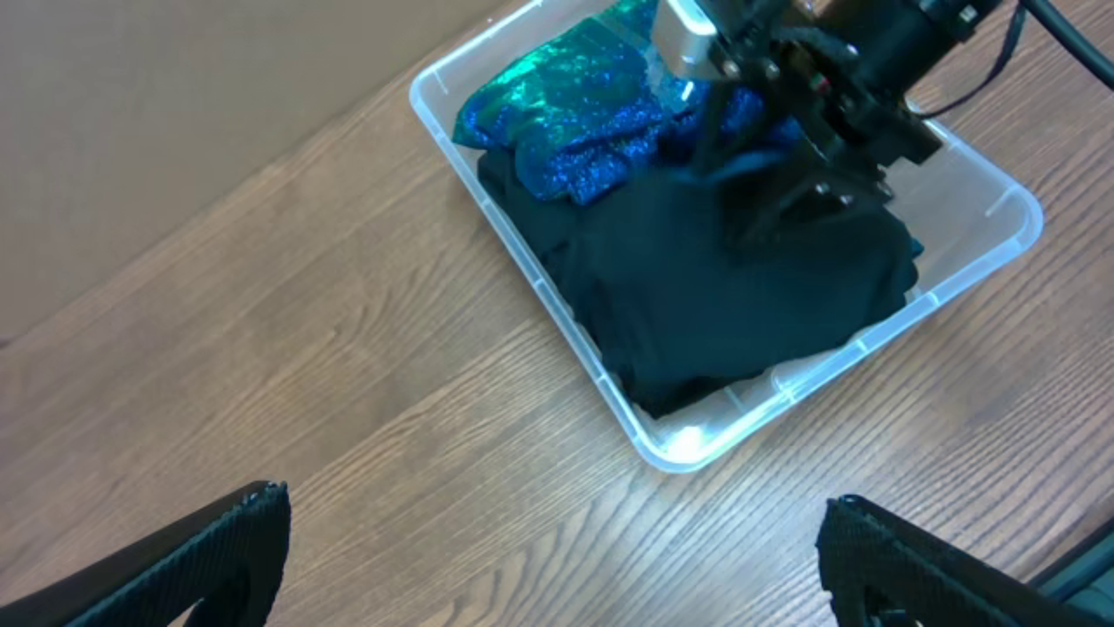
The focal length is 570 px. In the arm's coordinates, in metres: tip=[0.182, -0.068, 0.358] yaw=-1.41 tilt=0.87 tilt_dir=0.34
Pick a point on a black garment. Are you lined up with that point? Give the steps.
Black garment: at (698, 310)
Spot straight below the gripper: (657, 543)
Gap right in the image ≈ 0.040 m
Gap up in the image ≈ 0.131 m
Image right, in the arm's axes = (cos(yaw), sin(yaw)) = (cos(-1.41), sin(-1.41)) = (0.160, -0.987)
Image up, in the arm's axes = (-sin(yaw), cos(yaw)) = (0.987, 0.160)
Move = gap right × image right + gap up × image up = 0.040 × (0.160, -0.987) + 0.131 × (0.987, 0.160) = (0.136, -0.019) m
Goal = tip + move = (0.182, -0.068) + (0.136, -0.019) = (0.318, -0.087) m
Length of the move = √(0.136² + (-0.019)²) = 0.137 m
Lined up (within 0.02 m)? 0.137 ≥ 0.02, so no
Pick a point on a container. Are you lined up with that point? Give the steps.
Container: at (972, 216)
Spot straight below the gripper: (657, 543)
Gap right in the image ≈ 0.219 m
Gap up in the image ≈ 0.194 m
Image right, in the arm's axes = (cos(yaw), sin(yaw)) = (cos(-1.41), sin(-1.41)) = (0.160, -0.987)
Image up, in the arm's axes = (-sin(yaw), cos(yaw)) = (0.987, 0.160)
Move = gap right × image right + gap up × image up = 0.219 × (0.160, -0.987) + 0.194 × (0.987, 0.160) = (0.227, -0.185) m
Goal = tip + move = (0.182, -0.068) + (0.227, -0.185) = (0.409, -0.253) m
Length of the move = √(0.227² + (-0.185)²) = 0.293 m
Lined up (within 0.02 m)? 0.293 ≥ 0.02, so no
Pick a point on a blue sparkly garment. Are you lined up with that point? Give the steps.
Blue sparkly garment: at (570, 110)
Spot straight below the gripper: (657, 543)
Gap right in the image ≈ -0.036 m
Gap up in the image ≈ 0.281 m
Image right, in the arm's axes = (cos(yaw), sin(yaw)) = (cos(-1.41), sin(-1.41)) = (0.160, -0.987)
Image up, in the arm's axes = (-sin(yaw), cos(yaw)) = (0.987, 0.160)
Move = gap right × image right + gap up × image up = -0.036 × (0.160, -0.987) + 0.281 × (0.987, 0.160) = (0.272, 0.080) m
Goal = tip + move = (0.182, -0.068) + (0.272, 0.080) = (0.454, 0.012) m
Length of the move = √(0.272² + 0.080²) = 0.284 m
Lined up (within 0.02 m)? 0.284 ≥ 0.02, so no
